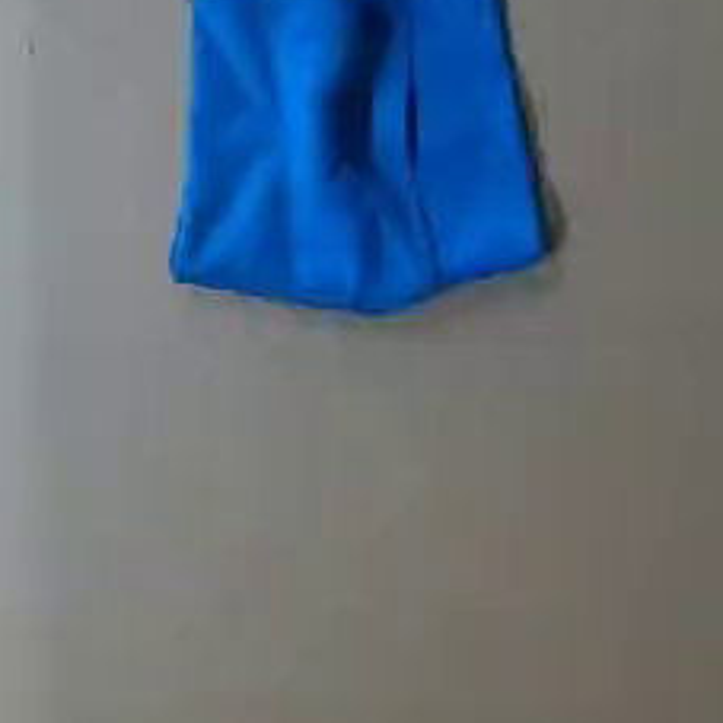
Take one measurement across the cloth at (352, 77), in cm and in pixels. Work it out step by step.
Actual size ≈ 13.7 cm
Edges: (193, 102), (508, 54)
Apparent size = √((508 − 193)² + (102 − 54)²) = 319 px
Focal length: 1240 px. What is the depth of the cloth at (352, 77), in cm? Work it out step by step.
Depth = focal length × actual size ÷ apparent size = 1240 × 13.7 ÷ 319 = 53.3 cm
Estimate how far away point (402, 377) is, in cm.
57.1
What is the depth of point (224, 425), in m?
0.577
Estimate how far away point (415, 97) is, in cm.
53.3
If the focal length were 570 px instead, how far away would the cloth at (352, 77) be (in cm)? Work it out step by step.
Depth = focal length × actual size ÷ apparent size = 570 × 13.7 ÷ 319 = 24.5 cm
